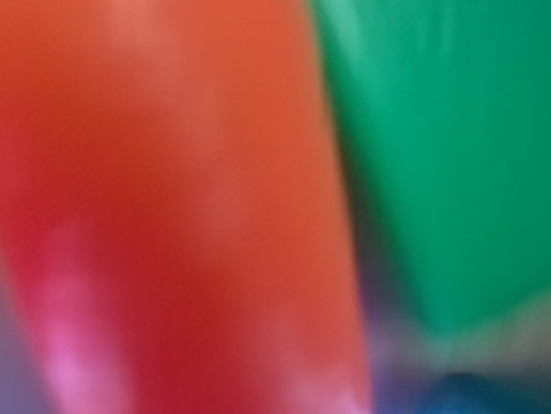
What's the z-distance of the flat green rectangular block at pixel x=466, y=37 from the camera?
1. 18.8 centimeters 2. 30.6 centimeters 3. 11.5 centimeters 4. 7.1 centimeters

4. 7.1 centimeters

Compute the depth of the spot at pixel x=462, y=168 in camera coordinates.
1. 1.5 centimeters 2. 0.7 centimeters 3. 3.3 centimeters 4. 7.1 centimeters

4. 7.1 centimeters

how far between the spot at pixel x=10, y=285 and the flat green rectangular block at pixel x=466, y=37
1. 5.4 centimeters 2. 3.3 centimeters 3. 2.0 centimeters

1. 5.4 centimeters

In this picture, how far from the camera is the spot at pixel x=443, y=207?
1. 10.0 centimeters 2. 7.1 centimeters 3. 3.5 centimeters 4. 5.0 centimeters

2. 7.1 centimeters

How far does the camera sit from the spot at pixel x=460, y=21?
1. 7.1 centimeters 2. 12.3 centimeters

1. 7.1 centimeters

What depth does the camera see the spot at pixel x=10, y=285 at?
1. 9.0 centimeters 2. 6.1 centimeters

2. 6.1 centimeters

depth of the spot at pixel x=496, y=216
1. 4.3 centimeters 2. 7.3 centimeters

2. 7.3 centimeters

